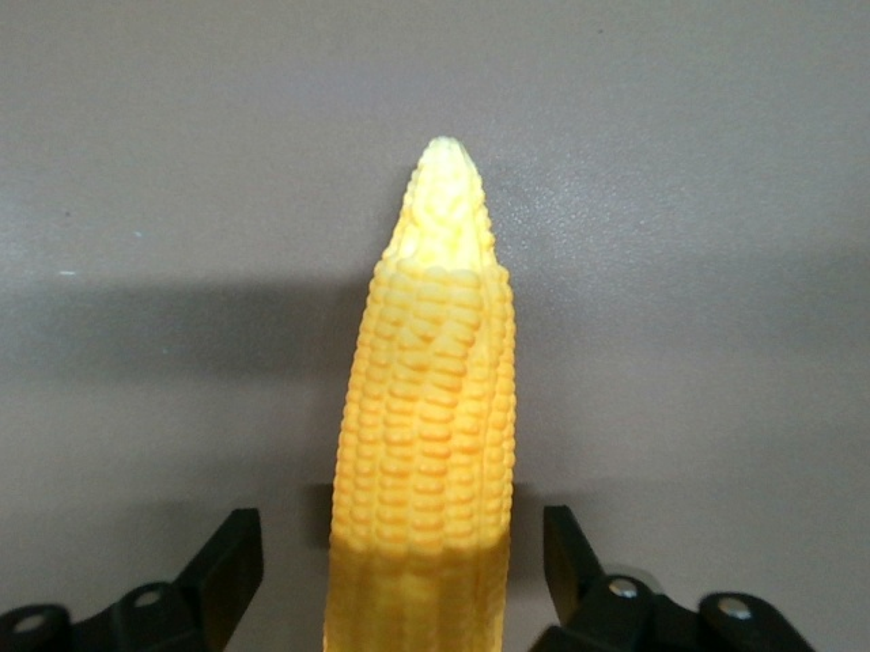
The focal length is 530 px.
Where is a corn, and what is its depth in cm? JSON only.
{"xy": [424, 467], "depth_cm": 12.0}
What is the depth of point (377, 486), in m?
0.121
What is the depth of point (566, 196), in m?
0.153
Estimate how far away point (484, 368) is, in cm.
12.4
